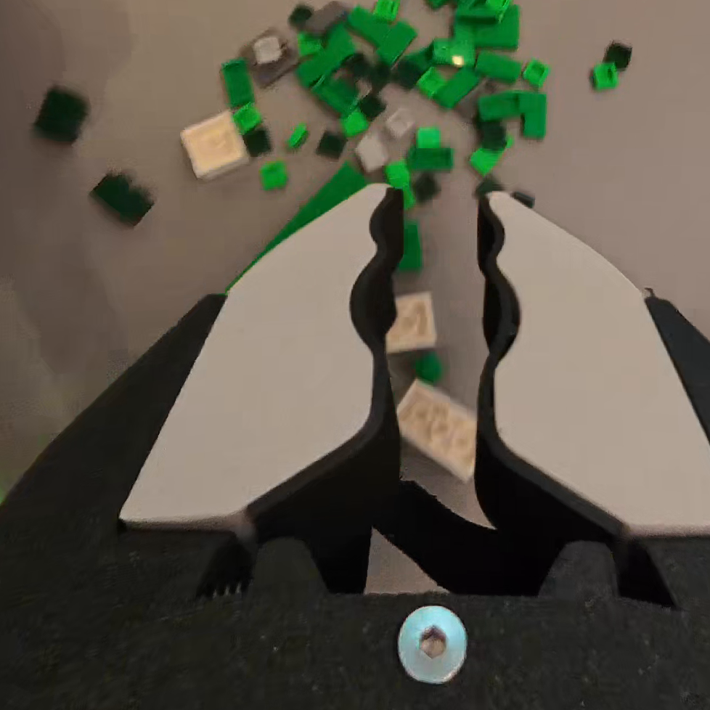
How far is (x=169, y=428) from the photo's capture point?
8.0 centimetres

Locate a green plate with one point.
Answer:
[322,207]

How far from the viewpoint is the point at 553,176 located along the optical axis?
0.641 ft

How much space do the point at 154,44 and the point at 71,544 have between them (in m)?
0.194

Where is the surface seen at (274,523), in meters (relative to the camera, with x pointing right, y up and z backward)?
(-0.008, -0.017, -0.070)

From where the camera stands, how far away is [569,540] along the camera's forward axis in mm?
70

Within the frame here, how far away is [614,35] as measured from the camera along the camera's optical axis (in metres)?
0.186

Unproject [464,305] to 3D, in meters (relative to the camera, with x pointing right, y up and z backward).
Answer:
(0.040, 0.019, -0.204)

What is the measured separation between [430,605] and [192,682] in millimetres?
20

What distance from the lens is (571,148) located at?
0.193 metres

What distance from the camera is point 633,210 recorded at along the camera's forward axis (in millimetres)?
193

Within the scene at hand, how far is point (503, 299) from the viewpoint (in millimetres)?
92

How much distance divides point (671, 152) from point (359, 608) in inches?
7.83

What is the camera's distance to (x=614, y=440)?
7.1cm
